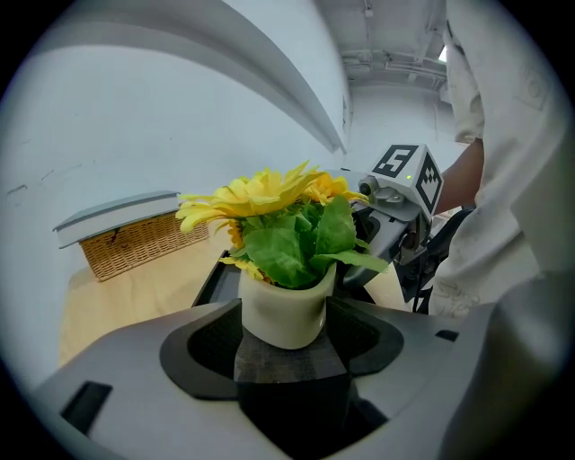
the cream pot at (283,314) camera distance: 9.0 cm
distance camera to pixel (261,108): 53.1 cm
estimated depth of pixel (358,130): 208.0 cm
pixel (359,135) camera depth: 210.7 cm
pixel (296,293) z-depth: 8.7 cm
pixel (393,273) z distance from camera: 25.3 cm
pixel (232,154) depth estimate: 49.0 cm
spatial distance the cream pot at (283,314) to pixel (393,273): 29.0 cm
